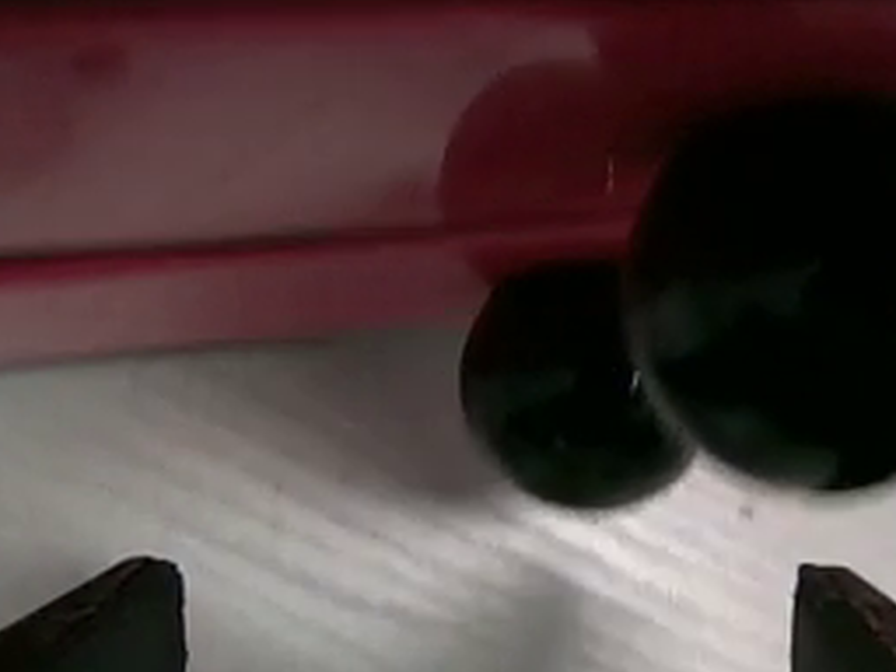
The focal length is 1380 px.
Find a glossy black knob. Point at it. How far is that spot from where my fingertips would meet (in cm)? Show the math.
Where the fingertips would meet: at (480, 595), depth ≈ 14.9 cm
Glossy black knob: at (831, 260), depth ≈ 9.1 cm
Forward = object depth - fingertip depth = 9.1 - 14.9 = -5.8 cm
Right of the fingertips ≈ 2.5 cm
Down from the fingertips ≈ -2.9 cm
Total distance = √(forward² + right² + down²) = √((-5.8)² + 2.5² + (-2.9)²) = 6.9 cm
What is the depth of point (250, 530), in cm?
18.4
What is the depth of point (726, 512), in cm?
20.3
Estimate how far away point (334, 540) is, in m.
0.19
